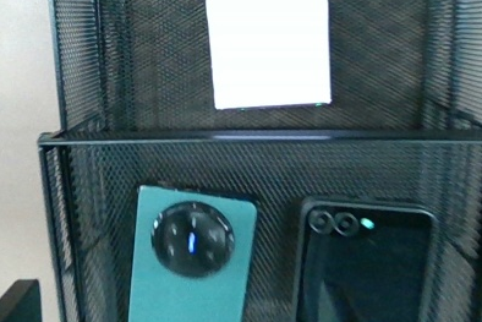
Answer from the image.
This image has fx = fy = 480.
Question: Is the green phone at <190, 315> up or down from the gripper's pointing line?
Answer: In gripper coordinates, the vertical direction toward the green phone at <190, 315> is down.

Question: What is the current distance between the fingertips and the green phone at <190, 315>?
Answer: The fingertips are 132 mm from the green phone at <190, 315>.

